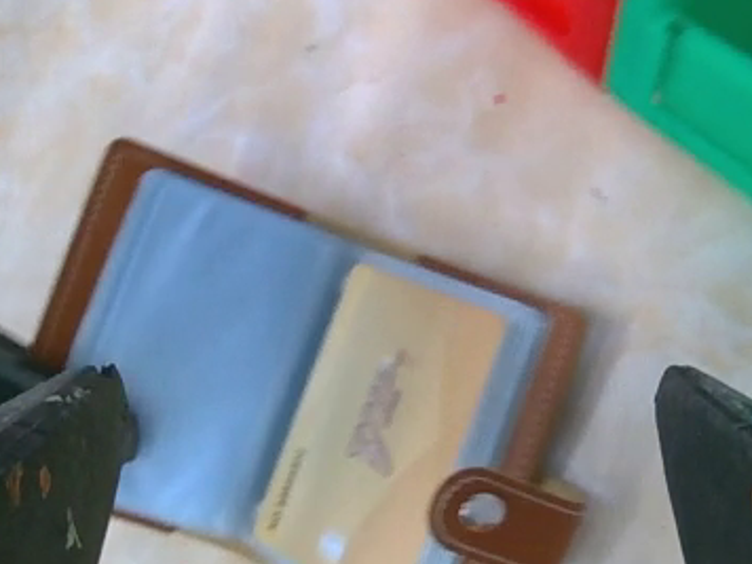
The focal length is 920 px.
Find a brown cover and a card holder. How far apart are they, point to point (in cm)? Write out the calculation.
Brown cover: at (129, 159), depth: about 24.6 cm
Card holder: at (205, 275), depth: about 25.2 cm
Gap in the image plane: about 3.7 cm
Depth gap = 25.2 - 24.6 = 0.6 cm
Straight-line distance = sqrt(gap in the image plane^2 + depth gap^2) = sqrt(3.7^2 + 0.6^2) = 3.7 cm
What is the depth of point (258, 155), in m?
0.326
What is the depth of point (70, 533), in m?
0.125
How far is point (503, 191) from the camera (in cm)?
26.9
